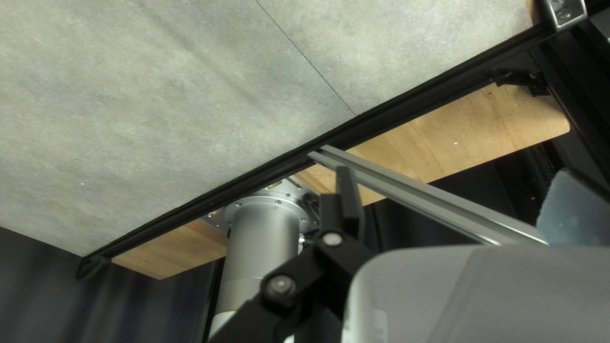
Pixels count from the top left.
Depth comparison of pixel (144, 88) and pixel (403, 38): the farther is pixel (144, 88).
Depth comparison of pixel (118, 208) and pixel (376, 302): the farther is pixel (118, 208).
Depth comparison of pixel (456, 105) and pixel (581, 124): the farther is pixel (456, 105).
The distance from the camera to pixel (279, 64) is 30.0 centimetres.
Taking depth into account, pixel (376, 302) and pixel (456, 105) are 30.2 centimetres apart.
